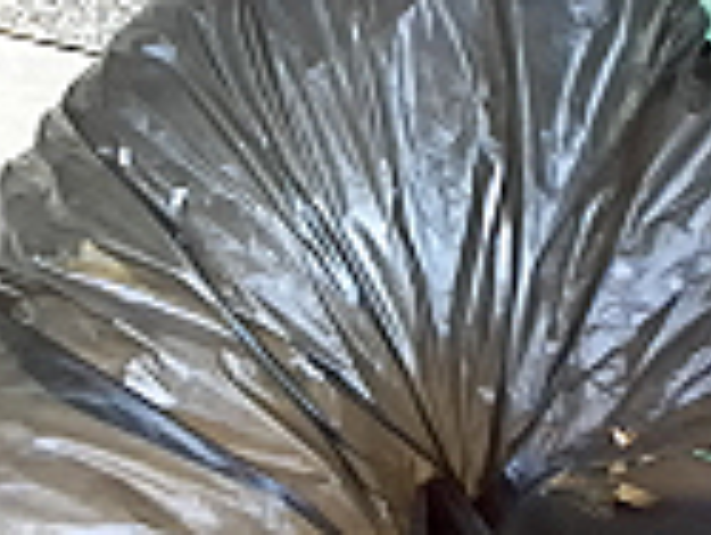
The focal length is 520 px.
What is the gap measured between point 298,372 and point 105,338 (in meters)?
0.05

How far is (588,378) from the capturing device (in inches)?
5.09

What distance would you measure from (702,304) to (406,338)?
8.0 cm

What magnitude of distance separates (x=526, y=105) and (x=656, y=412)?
8.8cm

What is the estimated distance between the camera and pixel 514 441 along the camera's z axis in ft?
0.42

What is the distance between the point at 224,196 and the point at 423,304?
5.8cm

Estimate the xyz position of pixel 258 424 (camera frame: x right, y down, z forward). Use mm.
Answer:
(-23, 37, 124)

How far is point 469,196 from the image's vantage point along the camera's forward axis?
0.13 meters

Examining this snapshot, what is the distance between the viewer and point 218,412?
124 millimetres

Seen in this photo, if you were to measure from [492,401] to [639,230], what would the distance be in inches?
2.32

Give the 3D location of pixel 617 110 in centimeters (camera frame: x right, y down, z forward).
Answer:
(6.8, -4.1, 13.3)

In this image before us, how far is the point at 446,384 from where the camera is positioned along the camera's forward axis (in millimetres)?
127

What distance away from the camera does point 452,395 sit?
12.7 cm

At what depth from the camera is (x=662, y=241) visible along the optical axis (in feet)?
0.43

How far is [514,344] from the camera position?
5.02 inches

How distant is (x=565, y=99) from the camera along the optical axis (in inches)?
5.20

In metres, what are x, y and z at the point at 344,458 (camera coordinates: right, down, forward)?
(-0.003, 0.046, 0.125)

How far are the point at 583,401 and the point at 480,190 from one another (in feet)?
0.20
